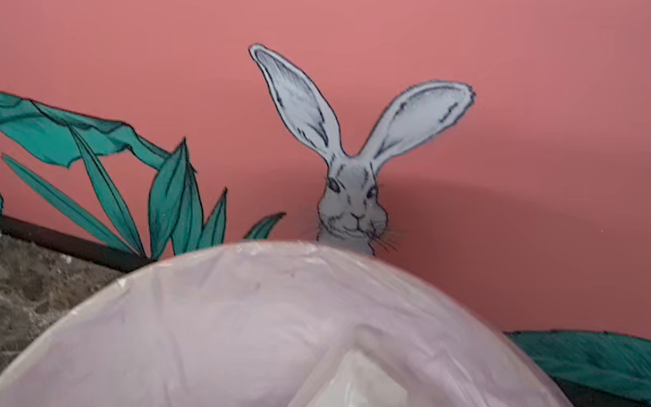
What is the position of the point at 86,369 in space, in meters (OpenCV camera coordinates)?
(-0.119, 0.076, 0.264)

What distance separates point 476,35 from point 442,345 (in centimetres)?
19.0

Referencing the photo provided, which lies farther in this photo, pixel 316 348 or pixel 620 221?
pixel 620 221

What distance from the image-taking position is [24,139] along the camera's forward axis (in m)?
0.58

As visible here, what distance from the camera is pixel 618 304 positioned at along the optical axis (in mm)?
484

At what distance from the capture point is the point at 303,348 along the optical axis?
12.95 inches

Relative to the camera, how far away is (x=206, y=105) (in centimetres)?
46.4

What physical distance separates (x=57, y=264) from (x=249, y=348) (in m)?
0.41

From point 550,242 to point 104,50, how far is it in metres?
0.40

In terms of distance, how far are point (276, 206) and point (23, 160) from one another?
1.040ft

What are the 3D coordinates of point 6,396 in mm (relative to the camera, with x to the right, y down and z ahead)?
(-140, 78, 230)

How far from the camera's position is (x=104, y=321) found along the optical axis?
0.26 m

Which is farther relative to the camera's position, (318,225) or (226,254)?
(318,225)

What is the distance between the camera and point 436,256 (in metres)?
0.51

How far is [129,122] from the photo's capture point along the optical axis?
20.00 inches

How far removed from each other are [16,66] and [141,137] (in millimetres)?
138

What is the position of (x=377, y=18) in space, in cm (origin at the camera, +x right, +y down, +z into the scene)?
(3.3, -11.6, 36.6)

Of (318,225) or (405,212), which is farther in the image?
(318,225)

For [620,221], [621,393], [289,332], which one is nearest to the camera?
[289,332]

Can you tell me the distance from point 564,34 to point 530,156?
0.307 feet

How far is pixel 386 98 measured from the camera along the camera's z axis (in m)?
0.41

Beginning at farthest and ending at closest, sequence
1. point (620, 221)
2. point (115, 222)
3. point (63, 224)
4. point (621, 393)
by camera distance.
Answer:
1. point (63, 224)
2. point (115, 222)
3. point (621, 393)
4. point (620, 221)

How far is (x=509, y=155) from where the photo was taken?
41.3 centimetres
